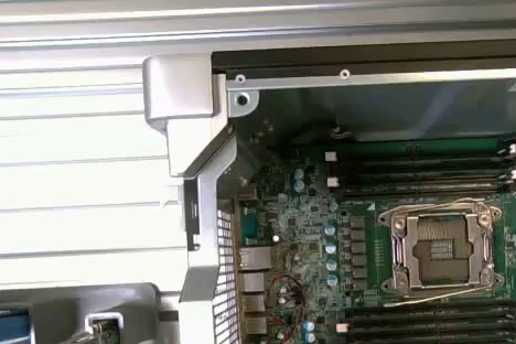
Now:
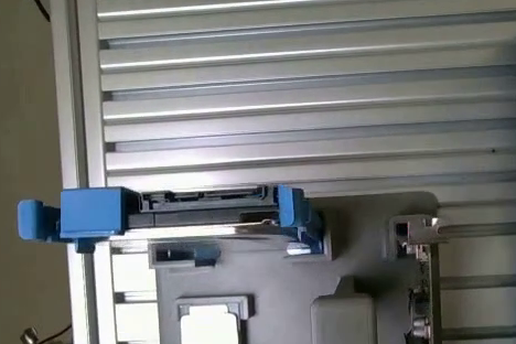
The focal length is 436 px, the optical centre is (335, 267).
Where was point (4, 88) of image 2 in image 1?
out of view
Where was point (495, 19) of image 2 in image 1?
hidden
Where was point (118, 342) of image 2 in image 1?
out of view
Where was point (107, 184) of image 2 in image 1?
out of view
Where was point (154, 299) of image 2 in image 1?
out of view
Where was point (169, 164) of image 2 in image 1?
out of view
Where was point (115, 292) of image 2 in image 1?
out of view
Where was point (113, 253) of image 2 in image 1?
out of view
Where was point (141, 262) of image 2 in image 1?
out of view
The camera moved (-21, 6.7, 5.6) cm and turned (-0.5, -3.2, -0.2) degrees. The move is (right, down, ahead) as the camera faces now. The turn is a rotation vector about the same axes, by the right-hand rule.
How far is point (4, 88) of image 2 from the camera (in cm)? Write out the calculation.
In image 1: out of view, so can't triangulate
Depth by eye ≈ 115.6 cm
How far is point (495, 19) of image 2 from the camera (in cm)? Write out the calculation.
In image 1: hidden, so can't triangulate
Depth by eye ≈ 31.7 cm
